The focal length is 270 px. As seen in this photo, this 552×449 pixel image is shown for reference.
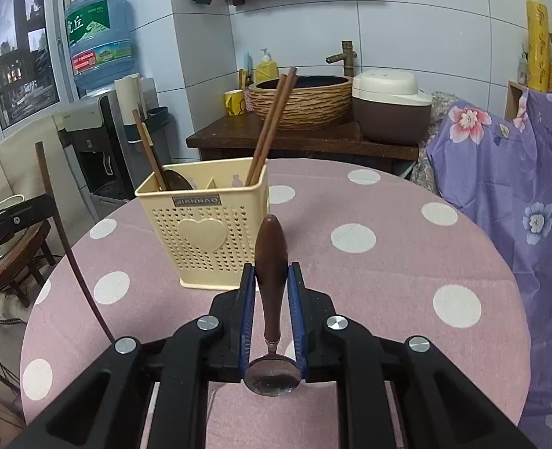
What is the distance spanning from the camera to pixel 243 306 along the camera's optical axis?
0.300 ft

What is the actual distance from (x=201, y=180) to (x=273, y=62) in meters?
1.00

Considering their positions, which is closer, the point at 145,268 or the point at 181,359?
the point at 181,359

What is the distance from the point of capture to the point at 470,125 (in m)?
0.56

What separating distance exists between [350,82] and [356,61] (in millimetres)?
281

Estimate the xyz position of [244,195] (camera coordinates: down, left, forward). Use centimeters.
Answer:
(-2.8, 3.0, 25.5)

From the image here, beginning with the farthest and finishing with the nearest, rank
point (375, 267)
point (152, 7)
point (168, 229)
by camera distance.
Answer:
point (152, 7)
point (375, 267)
point (168, 229)

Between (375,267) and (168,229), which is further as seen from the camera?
(375,267)

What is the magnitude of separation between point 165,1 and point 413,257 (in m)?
1.08

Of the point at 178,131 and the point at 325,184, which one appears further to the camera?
the point at 178,131

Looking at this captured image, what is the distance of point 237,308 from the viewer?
0.09 m

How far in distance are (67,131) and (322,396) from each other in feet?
4.02

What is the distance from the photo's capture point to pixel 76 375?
23.7 centimetres

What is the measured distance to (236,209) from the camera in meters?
0.27

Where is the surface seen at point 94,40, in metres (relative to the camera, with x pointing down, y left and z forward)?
(-0.633, 0.644, 0.624)

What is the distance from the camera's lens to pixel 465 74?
0.80 meters

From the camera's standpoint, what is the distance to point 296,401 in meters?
0.23

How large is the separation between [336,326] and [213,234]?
230 millimetres

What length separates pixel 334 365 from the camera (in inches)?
2.74

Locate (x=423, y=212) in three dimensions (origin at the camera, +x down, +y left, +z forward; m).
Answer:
(-0.017, -0.265, 0.435)

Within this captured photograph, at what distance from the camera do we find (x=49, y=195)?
0.501ft

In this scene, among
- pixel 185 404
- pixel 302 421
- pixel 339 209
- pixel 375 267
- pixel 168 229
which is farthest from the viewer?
pixel 339 209

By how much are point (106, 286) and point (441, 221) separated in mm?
572
